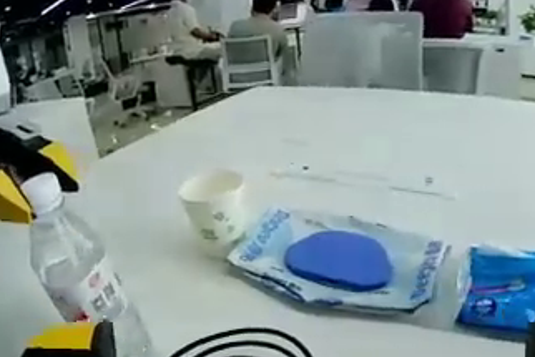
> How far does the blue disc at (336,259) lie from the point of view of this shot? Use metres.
0.351
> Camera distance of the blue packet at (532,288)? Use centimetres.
25.0
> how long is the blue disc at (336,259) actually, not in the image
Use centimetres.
11.3
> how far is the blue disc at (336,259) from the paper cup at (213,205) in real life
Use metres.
0.139
